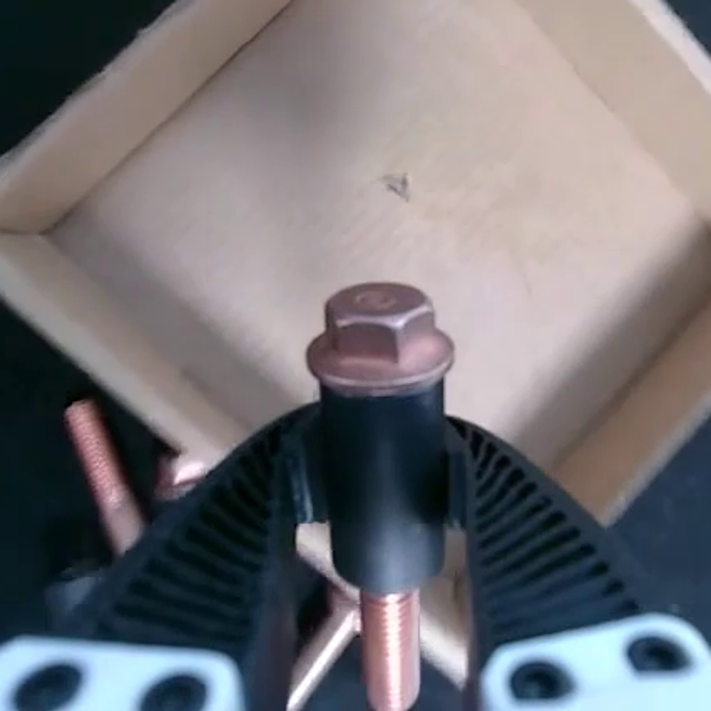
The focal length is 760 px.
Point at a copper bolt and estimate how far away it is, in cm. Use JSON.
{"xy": [121, 517], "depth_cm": 21.0}
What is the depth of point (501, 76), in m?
0.219
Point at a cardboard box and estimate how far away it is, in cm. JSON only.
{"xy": [450, 101], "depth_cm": 21.7}
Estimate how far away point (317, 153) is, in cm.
21.0
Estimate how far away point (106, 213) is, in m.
0.203
